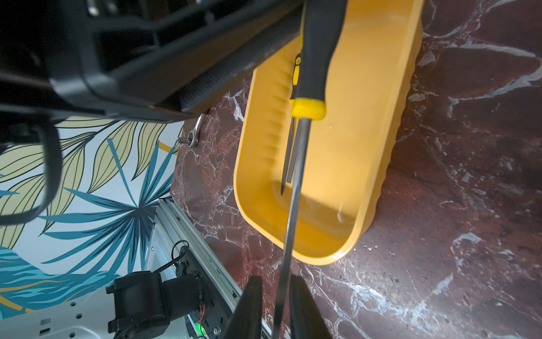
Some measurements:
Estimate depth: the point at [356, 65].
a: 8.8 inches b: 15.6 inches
a
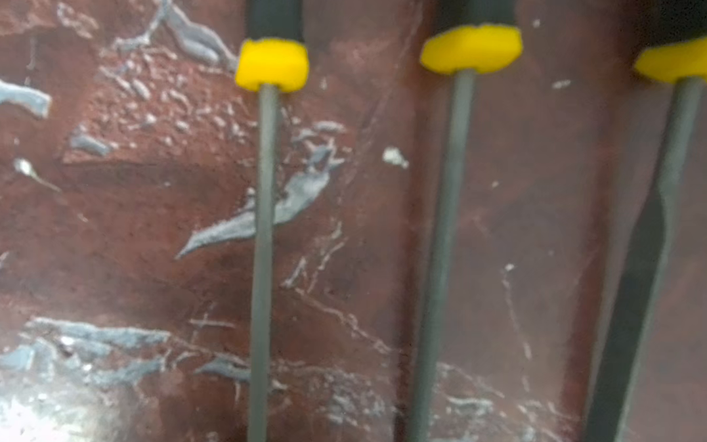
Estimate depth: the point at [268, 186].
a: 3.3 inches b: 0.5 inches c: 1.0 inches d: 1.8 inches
a
